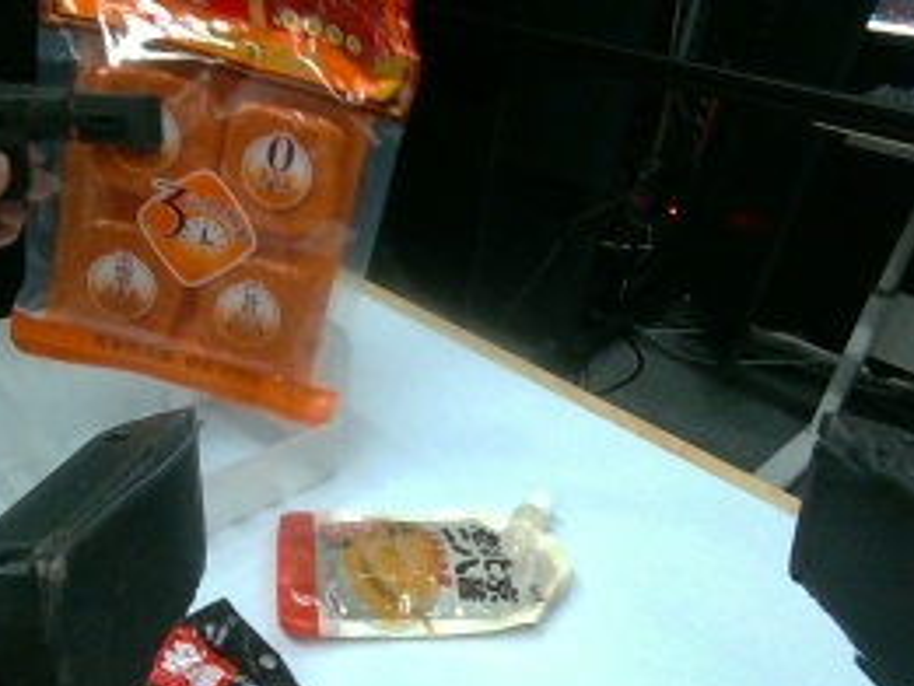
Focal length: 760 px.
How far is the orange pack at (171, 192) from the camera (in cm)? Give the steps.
Physical size ≈ 16.2 cm
Edge pixels: (61, 181), (375, 213)
Size in pixels = √((375 − 61)² + (213 − 181)²) = 316 px
Distance from the camera = focal length × physical size / size in pixels = 760 × 16.2 / 316 = 39.0 cm
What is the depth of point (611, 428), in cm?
57.1
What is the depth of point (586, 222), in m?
1.65
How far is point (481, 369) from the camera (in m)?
0.63
